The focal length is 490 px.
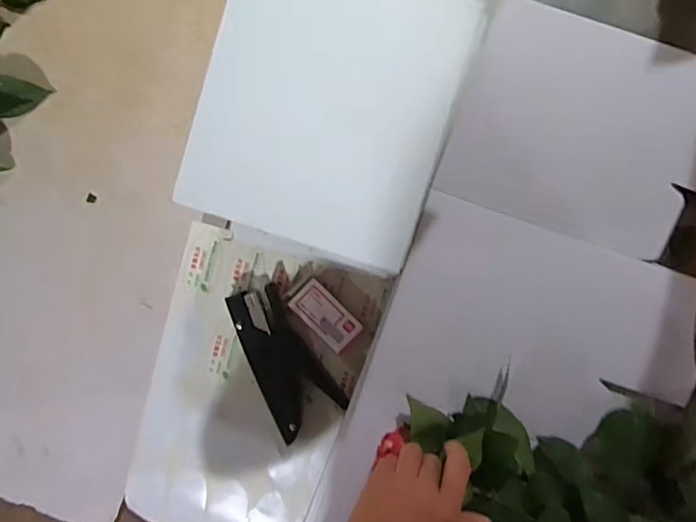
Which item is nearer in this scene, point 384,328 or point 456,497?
point 456,497

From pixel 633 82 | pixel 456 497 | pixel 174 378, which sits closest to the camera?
pixel 456 497

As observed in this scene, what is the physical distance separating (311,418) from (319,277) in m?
0.143

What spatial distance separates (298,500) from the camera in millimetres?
499

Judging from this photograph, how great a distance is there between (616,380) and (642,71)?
0.905ft

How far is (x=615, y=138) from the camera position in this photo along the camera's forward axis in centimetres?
43.0

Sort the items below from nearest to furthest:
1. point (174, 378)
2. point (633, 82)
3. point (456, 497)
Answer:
1. point (456, 497)
2. point (633, 82)
3. point (174, 378)

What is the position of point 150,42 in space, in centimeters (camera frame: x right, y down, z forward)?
(-20.5, -22.7, 50.7)

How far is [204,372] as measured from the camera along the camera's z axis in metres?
0.493

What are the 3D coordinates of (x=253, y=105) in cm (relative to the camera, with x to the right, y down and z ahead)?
(-6.1, -10.1, 31.6)

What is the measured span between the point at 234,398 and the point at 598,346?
35.1cm

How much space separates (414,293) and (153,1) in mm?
398

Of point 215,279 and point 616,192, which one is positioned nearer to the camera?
point 616,192

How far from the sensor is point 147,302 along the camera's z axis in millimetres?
517

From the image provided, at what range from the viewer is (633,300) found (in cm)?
44.3

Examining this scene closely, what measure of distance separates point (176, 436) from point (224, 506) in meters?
0.089

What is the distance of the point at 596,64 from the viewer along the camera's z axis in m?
0.426

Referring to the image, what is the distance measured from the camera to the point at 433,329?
453 millimetres

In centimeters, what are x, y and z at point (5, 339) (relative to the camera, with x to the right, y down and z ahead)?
(-36.8, 8.4, 52.4)

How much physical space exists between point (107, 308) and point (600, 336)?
475 mm

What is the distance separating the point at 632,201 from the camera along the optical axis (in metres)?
0.438

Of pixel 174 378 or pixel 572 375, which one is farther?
pixel 174 378

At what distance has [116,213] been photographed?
51.6 centimetres
